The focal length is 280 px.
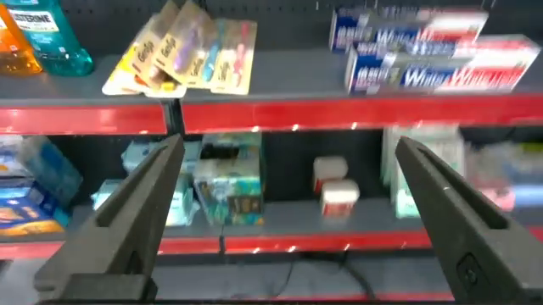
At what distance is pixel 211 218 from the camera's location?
64.7 cm

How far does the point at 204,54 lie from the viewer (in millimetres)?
451

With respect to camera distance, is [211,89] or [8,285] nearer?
[211,89]

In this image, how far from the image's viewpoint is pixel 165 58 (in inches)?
15.50

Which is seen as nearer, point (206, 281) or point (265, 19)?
point (265, 19)

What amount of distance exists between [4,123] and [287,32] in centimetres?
45.8

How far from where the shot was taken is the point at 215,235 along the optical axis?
2.159ft

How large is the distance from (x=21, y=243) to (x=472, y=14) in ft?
3.31

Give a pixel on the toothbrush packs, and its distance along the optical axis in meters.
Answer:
[183, 51], 0.421 meters

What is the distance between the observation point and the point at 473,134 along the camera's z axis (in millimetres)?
823

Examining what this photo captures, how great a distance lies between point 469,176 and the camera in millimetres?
736

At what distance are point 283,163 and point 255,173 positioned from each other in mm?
245

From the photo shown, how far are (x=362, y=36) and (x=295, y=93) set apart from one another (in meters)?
0.17

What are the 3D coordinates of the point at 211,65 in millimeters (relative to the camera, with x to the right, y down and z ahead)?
(-96, -140, 429)

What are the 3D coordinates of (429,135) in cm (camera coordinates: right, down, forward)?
(39.6, -5.2, 70.0)

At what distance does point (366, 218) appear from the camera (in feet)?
2.28

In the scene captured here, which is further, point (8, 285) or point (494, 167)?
point (8, 285)

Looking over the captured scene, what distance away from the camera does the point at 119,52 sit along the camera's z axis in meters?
0.47

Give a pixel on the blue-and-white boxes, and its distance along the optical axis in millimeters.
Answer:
(433,68), 359 millimeters
